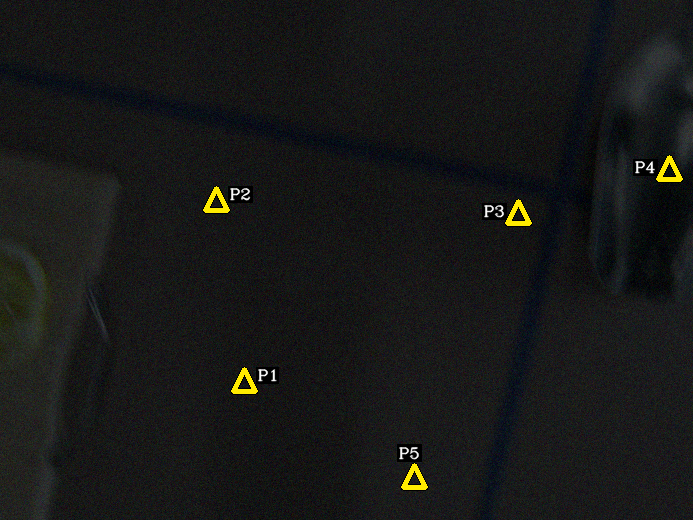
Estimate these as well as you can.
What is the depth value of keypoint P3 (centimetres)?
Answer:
34.1 cm.
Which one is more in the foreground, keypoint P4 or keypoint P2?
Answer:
Keypoint P4.
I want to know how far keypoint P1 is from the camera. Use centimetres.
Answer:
35.7 cm.
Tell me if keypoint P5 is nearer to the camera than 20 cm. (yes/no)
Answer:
No.
